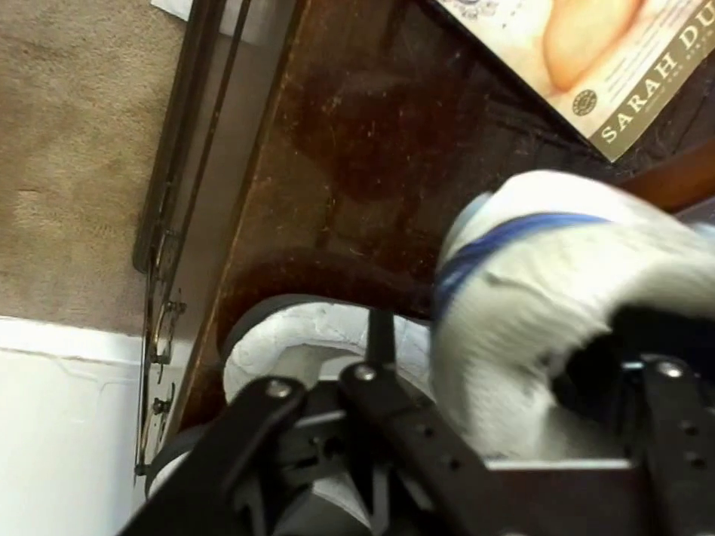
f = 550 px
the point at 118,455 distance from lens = 0.91 meters
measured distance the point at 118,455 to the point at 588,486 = 0.97 meters
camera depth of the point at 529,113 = 0.29 meters
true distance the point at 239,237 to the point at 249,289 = 0.03 meters
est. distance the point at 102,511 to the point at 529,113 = 0.83 meters
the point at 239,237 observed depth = 0.28 meters
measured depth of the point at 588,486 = 0.09 meters
